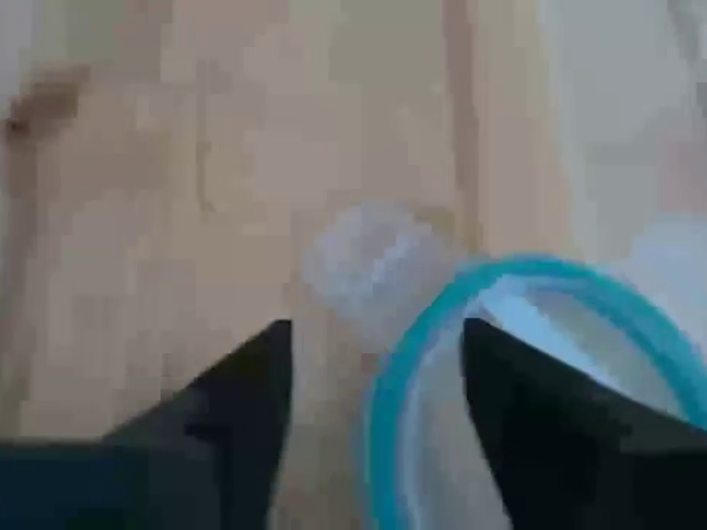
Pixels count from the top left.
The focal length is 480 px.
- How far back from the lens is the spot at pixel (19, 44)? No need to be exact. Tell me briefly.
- Its depth is about 13 cm.
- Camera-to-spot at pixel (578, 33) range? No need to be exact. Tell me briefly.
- About 20 cm from the camera.
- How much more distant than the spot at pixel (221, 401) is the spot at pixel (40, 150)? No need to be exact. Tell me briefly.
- Looks like 5 cm.
